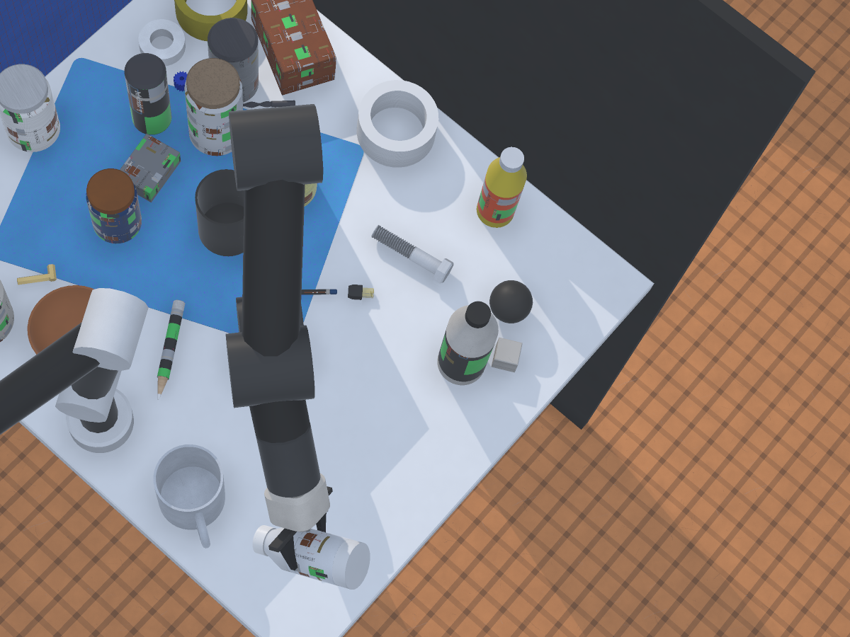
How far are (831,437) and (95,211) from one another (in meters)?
1.667

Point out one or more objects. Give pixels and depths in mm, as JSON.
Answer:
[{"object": "bottle", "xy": [319, 555], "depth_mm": 1576}]

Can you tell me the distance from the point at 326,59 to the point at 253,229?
2.507 feet

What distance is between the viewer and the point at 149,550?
9.445 ft

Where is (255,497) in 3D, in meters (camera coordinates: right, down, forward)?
(-0.212, 0.224, 1.973)

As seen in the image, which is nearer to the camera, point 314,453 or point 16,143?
point 314,453

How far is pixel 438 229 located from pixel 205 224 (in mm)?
320

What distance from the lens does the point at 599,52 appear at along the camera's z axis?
201.9 centimetres

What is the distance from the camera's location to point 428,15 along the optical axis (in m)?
2.259

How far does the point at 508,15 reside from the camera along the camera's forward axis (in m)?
2.109

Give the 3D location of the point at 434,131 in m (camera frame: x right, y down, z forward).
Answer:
(0.013, -0.252, 2.123)

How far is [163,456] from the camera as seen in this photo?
188.5 cm

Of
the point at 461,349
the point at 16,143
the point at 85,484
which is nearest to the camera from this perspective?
the point at 461,349

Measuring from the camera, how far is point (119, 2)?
2636mm

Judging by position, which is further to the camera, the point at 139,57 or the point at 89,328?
the point at 139,57

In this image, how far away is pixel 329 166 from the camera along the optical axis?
2.143m

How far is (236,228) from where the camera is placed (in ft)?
6.575

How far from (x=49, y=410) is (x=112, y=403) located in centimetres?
13.4
